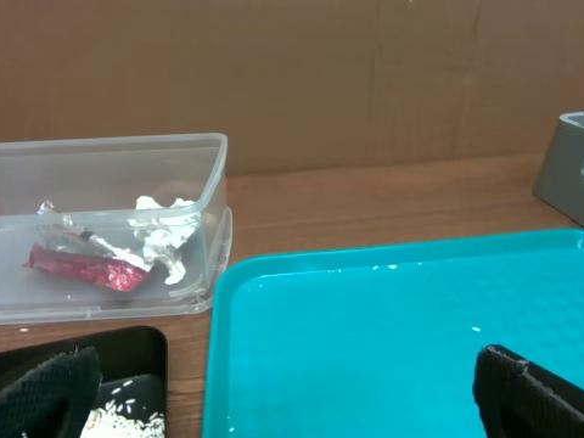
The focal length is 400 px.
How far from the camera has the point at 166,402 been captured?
0.856 ft

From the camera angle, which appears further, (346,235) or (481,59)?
(481,59)

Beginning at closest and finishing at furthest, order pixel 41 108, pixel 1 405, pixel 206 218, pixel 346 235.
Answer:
1. pixel 1 405
2. pixel 206 218
3. pixel 346 235
4. pixel 41 108

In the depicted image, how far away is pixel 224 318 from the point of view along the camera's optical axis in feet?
1.091

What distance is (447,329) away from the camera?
0.325 meters

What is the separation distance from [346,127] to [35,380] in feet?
1.868

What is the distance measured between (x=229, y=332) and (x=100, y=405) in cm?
10.5

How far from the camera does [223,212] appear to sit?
427 mm

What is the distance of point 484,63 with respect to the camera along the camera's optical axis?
1.887ft

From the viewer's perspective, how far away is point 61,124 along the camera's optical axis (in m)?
0.555

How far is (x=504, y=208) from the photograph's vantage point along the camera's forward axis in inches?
19.63

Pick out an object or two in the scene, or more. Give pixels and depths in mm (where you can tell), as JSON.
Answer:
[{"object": "tub", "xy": [207, 183]}, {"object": "teal tray", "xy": [409, 329], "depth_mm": 326}]

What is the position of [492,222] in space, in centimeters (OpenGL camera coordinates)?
(23.9, -0.4, -47.3)

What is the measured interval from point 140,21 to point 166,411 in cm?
46.7

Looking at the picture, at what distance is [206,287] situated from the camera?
1.172ft

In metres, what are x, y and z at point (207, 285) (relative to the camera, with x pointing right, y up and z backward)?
(-0.076, -0.060, -0.357)

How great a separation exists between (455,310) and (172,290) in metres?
0.249

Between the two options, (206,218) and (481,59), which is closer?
(206,218)
